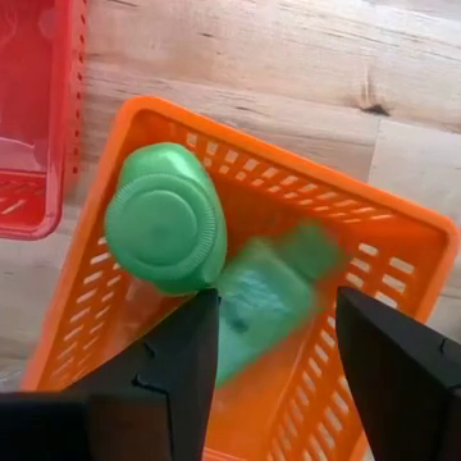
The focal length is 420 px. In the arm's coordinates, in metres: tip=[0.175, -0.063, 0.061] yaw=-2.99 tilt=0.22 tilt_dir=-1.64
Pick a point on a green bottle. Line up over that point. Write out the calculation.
Green bottle: pixel (265, 286)
Spot straight below the gripper: (263, 258)
Gap right in the picture: about 0.001 m
Gap up in the picture: about -0.011 m
Picture right, in the arm's axes = (cos(yaw), sin(yaw)) = (cos(-2.99), sin(-2.99)) = (-0.989, -0.151)
Picture up, in the arm's axes = (-sin(yaw), cos(yaw)) = (0.151, -0.989)
Move = gap right * picture right + gap up * picture up = 0.001 * (-0.989, -0.151) + (-0.011) * (0.151, -0.989) = (-0.003, 0.011) m
Goal = tip + move = (0.175, -0.063) + (-0.003, 0.011) = (0.172, -0.052) m
Distance to move = sqrt((-0.003)^2 + 0.011^2) = 0.011 m
Lined up before the move (within 0.02 m)? 0.011 < 0.02, so yes
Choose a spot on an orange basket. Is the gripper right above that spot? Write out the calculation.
Orange basket: pixel (282, 411)
Spot straight below the gripper: (263, 258)
Gap right in the picture: about 0.011 m
Gap up in the picture: about -0.078 m
Picture right, in the arm's axes = (cos(yaw), sin(yaw)) = (cos(-2.99), sin(-2.99)) = (-0.989, -0.151)
Picture up, in the arm's axes = (-sin(yaw), cos(yaw)) = (0.151, -0.989)
Move = gap right * picture right + gap up * picture up = 0.011 * (-0.989, -0.151) + (-0.078) * (0.151, -0.989) = (-0.023, 0.075) m
Goal = tip + move = (0.175, -0.063) + (-0.023, 0.075) = (0.152, 0.012) m
Distance to move = sqrt((-0.023)^2 + 0.075^2) = 0.078 m
Lined up (within 0.02 m)? 0.078 >= 0.02, so no
